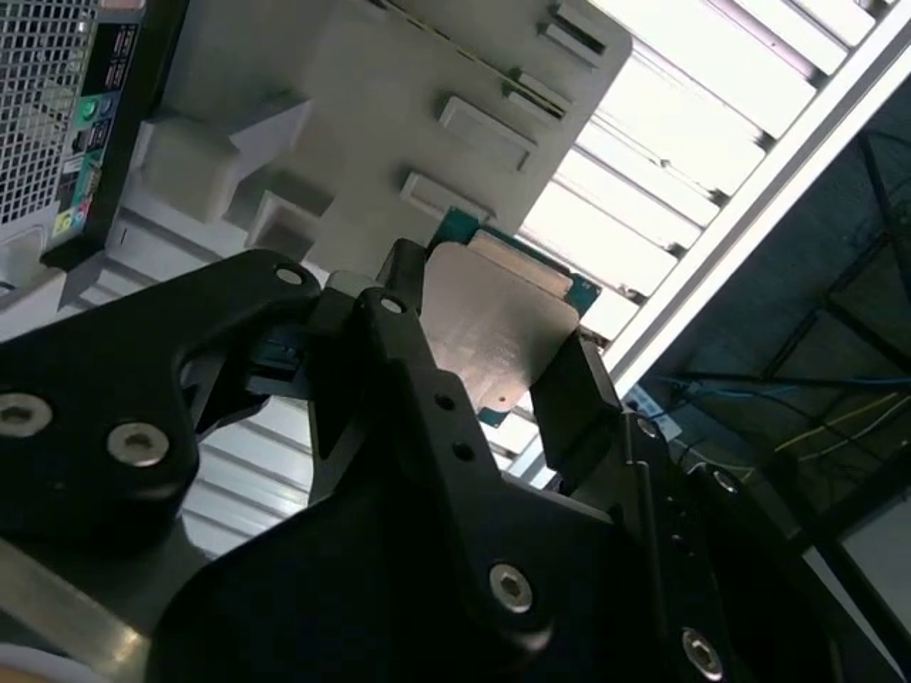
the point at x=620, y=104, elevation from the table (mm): 0
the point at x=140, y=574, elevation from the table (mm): 305
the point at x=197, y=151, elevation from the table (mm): 138
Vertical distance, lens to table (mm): 342
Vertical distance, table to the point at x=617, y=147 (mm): 0
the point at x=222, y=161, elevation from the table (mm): 137
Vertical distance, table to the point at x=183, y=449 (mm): 293
